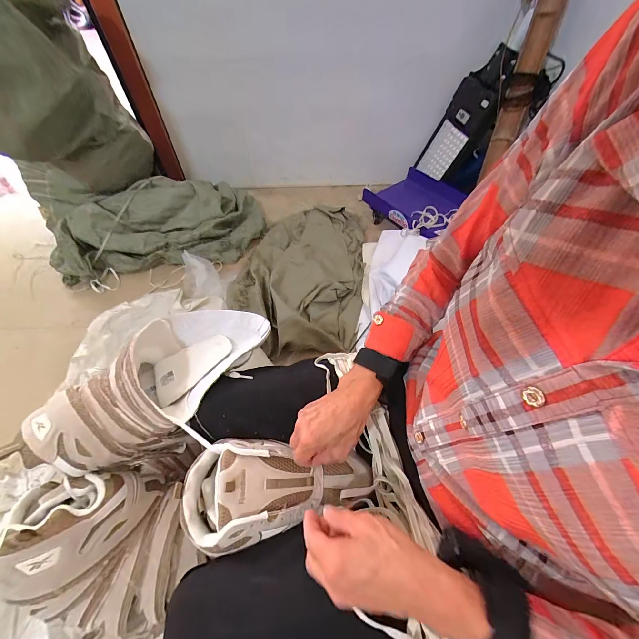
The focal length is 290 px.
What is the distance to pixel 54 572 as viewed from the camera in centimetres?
30.6

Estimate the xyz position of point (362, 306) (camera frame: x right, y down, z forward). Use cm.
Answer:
(14.5, -4.6, 99.5)

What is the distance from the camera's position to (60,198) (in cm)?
105.1

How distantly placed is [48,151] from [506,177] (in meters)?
1.185

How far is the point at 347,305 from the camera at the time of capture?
0.972 metres

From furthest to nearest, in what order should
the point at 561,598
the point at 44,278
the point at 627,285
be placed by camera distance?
the point at 44,278 → the point at 561,598 → the point at 627,285

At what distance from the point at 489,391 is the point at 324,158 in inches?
56.13

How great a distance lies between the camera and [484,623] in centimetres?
20.4

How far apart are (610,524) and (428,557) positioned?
0.445 feet

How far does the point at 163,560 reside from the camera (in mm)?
371

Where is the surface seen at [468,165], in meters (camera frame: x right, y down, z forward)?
(0.616, -0.636, 1.205)

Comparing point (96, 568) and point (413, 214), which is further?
point (413, 214)

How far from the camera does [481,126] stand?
1.128 meters

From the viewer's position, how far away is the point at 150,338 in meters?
0.478

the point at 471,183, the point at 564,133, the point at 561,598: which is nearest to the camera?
the point at 564,133

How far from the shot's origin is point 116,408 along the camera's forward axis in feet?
1.262

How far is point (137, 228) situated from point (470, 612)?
1.228m

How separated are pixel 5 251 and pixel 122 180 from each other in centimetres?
51.9

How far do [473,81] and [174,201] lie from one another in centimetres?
120.2

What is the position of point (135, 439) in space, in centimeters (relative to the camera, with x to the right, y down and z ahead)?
(-24.8, 16.2, 39.1)

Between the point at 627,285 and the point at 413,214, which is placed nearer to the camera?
the point at 627,285

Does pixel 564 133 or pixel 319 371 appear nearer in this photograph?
pixel 564 133

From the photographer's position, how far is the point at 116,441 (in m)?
0.378
